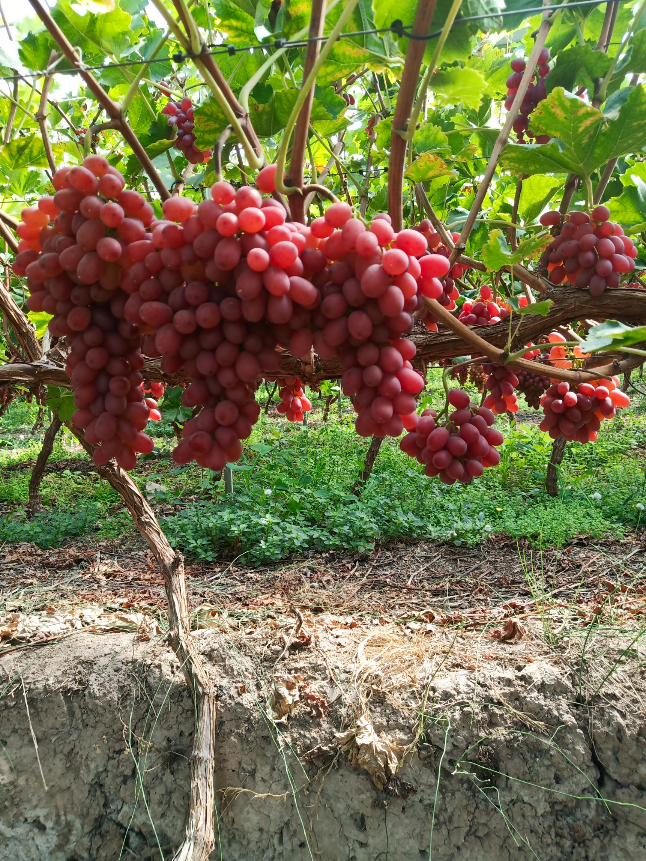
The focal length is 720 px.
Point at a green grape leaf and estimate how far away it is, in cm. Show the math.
Location: (578, 68)
Edge pixels: (545, 82), (608, 56)
Size in pixels = sqrt((608 - 545)^2 + (82 - 56)^2) = 68 px
True size ≈ 9.1 cm
Distance = focal length * true size / size in pixels = 720 * 9.1 / 68 = 96.4 cm
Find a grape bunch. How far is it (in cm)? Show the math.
Location: (93, 299)
Edge pixels: (72, 168), (119, 465)
Size in pixels = sqrt((119 - 72)^2 + (465 - 168)^2) = 301 px
True size ≈ 23.9 cm
Distance = focal length * true size / size in pixels = 720 * 23.9 / 301 = 57.2 cm
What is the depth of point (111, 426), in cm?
58.4
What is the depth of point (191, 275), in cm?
53.6
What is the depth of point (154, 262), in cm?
54.1
